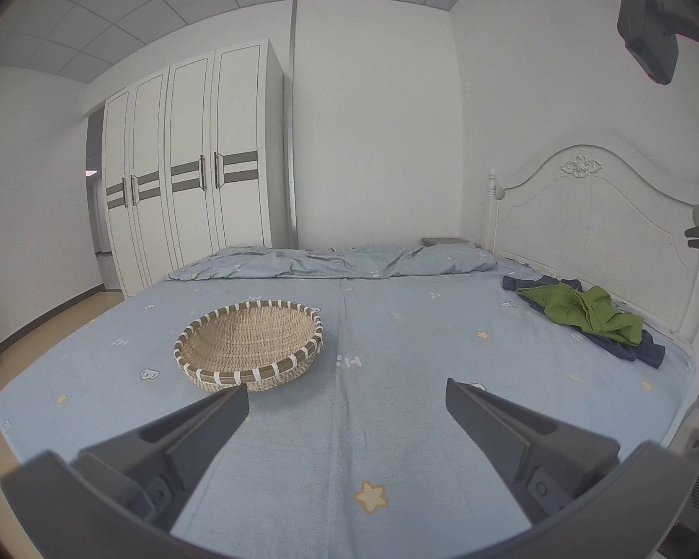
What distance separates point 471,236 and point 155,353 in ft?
6.88

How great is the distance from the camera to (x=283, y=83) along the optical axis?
1.41 metres

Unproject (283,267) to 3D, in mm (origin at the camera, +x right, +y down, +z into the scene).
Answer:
(-283, -53, 909)

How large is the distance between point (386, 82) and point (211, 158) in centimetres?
155.8

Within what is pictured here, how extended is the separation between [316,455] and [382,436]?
3.61 inches

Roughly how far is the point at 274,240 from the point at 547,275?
164.3 cm

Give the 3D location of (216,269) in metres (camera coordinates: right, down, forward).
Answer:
(-0.618, -0.047, 0.913)

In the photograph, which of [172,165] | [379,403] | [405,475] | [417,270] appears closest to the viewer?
[405,475]

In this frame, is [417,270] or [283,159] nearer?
[417,270]

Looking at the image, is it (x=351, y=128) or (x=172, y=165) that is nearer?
(x=172, y=165)

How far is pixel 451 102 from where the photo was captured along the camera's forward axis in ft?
5.01

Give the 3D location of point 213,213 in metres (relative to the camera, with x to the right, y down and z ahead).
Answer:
(-0.910, -0.443, 1.281)

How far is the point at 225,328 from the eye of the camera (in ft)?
1.47

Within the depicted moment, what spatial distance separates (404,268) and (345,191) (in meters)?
1.15

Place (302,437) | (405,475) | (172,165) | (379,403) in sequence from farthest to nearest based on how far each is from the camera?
(172,165)
(379,403)
(302,437)
(405,475)

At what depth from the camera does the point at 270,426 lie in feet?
0.86

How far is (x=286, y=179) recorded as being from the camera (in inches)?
66.53

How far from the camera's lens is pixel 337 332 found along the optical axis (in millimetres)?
504

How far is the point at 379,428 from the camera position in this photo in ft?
0.87

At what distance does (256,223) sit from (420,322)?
1.22 meters

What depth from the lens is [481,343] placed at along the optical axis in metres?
0.44

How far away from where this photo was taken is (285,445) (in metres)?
0.23

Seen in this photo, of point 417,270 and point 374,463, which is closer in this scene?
point 374,463
